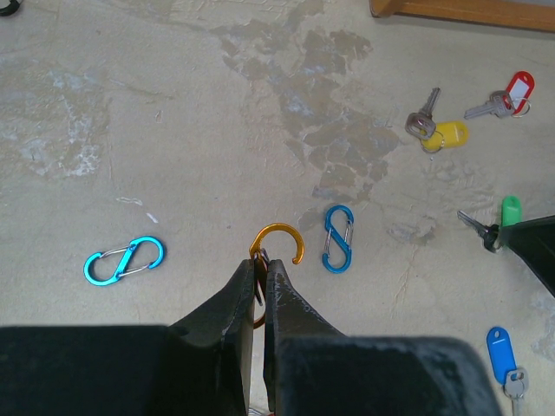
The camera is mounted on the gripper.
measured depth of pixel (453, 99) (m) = 0.300
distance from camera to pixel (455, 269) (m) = 0.284
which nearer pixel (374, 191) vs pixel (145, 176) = pixel (145, 176)
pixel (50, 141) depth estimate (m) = 0.225
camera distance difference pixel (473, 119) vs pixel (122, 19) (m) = 0.060
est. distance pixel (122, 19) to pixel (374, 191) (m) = 0.229
